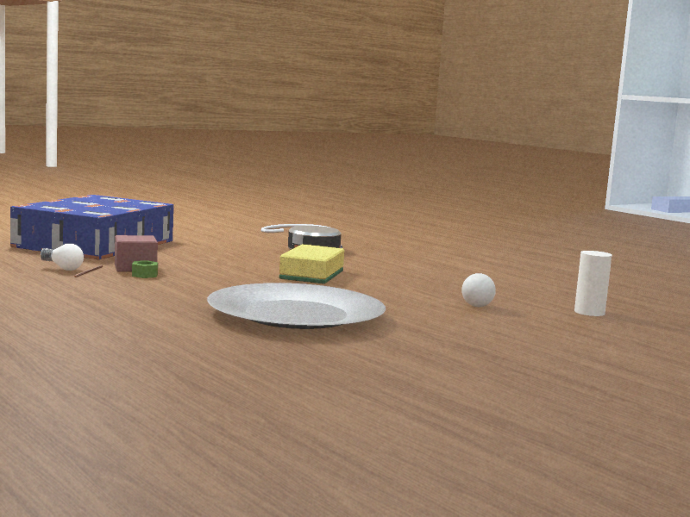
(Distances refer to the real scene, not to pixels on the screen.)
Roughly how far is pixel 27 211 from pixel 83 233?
0.100 m

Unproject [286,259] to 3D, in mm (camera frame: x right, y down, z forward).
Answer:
(-79, 2, 1287)

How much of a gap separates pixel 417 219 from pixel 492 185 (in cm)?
88.9

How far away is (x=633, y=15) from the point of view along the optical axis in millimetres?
2298

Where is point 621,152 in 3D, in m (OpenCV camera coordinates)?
(0.694, -0.265, 2.370)

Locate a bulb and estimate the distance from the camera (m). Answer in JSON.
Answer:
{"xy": [64, 256], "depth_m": 1.240}

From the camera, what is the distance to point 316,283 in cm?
128.3

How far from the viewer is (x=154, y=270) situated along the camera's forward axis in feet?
4.097

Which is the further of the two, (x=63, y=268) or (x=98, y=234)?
(x=98, y=234)

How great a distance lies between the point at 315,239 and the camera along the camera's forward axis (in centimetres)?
148.4

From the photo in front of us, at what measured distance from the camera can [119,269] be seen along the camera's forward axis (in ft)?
4.165

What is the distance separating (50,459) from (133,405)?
12.2cm

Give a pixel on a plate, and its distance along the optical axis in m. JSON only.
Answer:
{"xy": [296, 305], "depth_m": 1.130}

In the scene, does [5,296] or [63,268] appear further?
[63,268]

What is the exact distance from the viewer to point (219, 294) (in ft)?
3.664

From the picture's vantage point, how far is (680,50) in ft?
8.048

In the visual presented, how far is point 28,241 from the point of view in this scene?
4.530 ft

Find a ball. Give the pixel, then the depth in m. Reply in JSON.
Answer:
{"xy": [479, 289], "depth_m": 1.180}

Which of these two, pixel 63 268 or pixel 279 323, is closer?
pixel 279 323

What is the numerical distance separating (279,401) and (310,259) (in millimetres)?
494

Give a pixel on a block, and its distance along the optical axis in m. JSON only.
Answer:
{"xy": [134, 251], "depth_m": 1.271}
